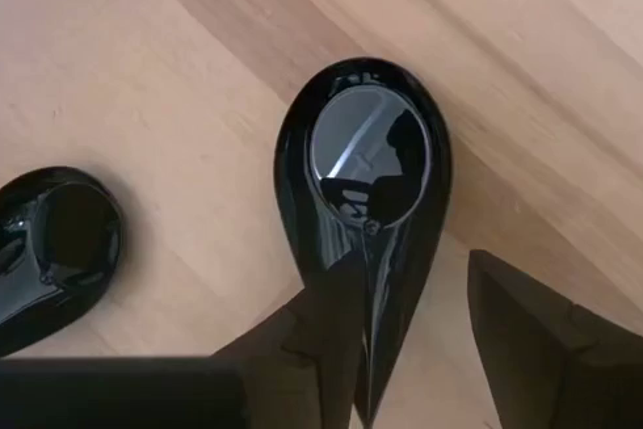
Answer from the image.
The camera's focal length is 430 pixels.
**Question:** Along the gripper's forward direction, how far do the fingertips have left to the glossy black teardrop mini plate at (x=42, y=247)?
a. 2.7 cm b. 4.4 cm
**Answer:** a. 2.7 cm

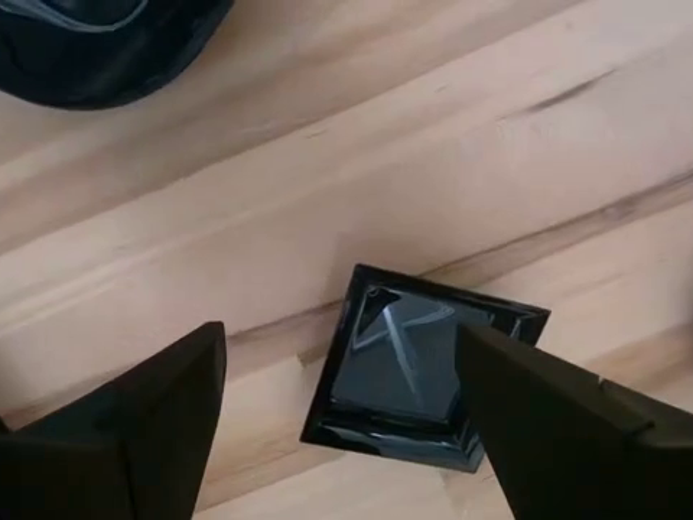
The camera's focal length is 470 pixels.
**Question:** Along the gripper's forward direction, how far do the fingertips have left to the black mini plate at (x=387, y=412)?
a. 4.8 cm b. 3.2 cm
**Answer:** b. 3.2 cm

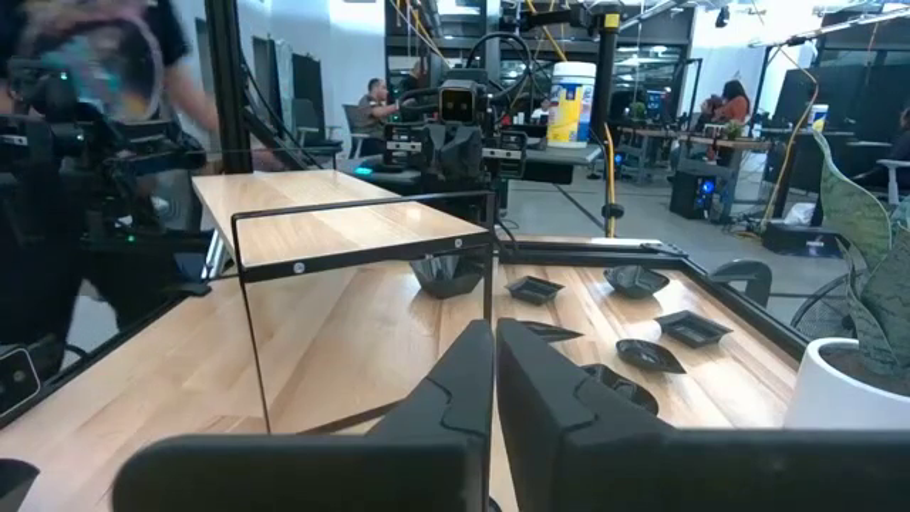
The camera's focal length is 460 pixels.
**Question:** Along the gripper's forward direction, how far do the fingertips have left to the black mini plate at (x=643, y=354)?
a. 127.6 cm b. 31.0 cm c. 79.6 cm d. 49.7 cm
**Answer:** b. 31.0 cm

